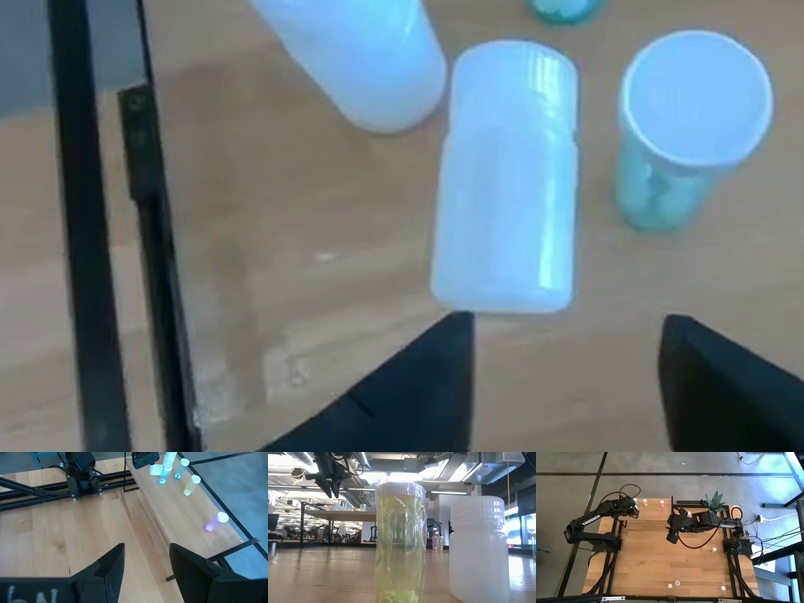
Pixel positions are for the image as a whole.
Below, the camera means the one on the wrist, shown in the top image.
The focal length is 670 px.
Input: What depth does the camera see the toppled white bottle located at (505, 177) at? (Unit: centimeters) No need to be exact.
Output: Its depth is about 15 cm.
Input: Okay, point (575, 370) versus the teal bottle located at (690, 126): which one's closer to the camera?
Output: Pretty sure it's the teal bottle located at (690, 126).
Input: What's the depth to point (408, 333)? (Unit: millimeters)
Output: Roughly 177 mm from the viewpoint.
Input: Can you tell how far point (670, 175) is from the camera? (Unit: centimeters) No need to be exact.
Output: It's 12 cm away.
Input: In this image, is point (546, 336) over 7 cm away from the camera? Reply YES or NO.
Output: YES.
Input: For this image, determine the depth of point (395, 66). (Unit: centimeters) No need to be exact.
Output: 16 cm, roughly.
